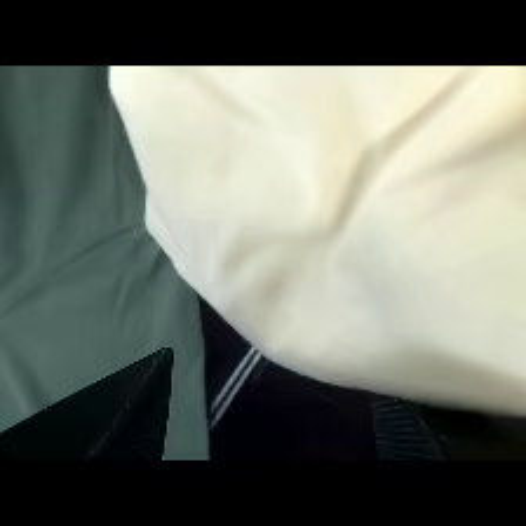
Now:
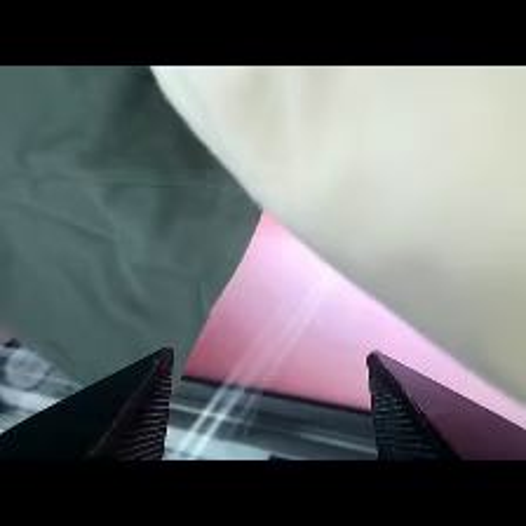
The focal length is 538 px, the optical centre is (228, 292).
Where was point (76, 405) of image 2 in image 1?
on the gripper
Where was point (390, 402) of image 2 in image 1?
on the gripper
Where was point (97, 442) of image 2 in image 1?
on the gripper
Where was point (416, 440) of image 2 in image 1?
on the gripper
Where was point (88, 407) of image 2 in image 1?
on the gripper
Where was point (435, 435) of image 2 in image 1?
on the gripper
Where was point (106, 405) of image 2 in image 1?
on the gripper
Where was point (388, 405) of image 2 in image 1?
on the gripper
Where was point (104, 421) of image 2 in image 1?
on the gripper
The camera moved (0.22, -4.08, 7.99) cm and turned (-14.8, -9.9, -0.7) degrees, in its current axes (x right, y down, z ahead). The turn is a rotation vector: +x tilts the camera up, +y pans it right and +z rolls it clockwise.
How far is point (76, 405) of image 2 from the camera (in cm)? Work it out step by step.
Same point in image 1: it moves with the camera, so can't triangulate
Depth by eye: about 12.7 cm
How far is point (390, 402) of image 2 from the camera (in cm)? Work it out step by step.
Same point in image 1: it moves with the camera, so can't triangulate
Depth by eye: about 14.5 cm
